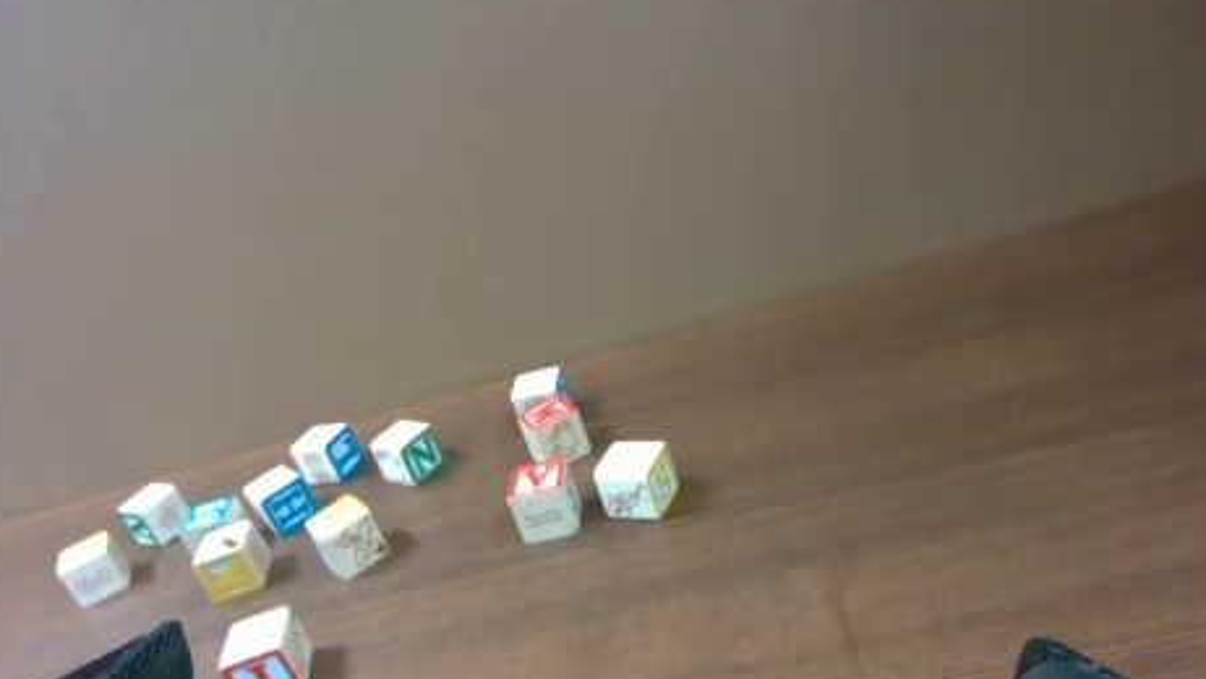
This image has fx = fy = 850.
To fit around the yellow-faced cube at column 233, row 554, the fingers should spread 3.9 centimetres.
